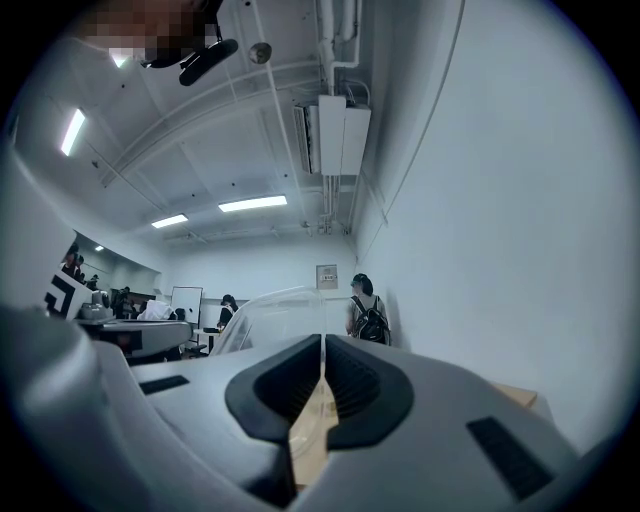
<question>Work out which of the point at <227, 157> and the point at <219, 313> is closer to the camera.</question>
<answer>the point at <227, 157></answer>
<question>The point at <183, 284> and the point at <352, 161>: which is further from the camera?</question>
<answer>the point at <183, 284></answer>
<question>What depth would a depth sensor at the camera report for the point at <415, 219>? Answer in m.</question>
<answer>1.06 meters</answer>
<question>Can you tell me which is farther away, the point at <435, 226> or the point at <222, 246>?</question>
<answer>the point at <222, 246></answer>
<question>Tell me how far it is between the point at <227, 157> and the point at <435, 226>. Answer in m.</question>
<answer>3.04 meters</answer>
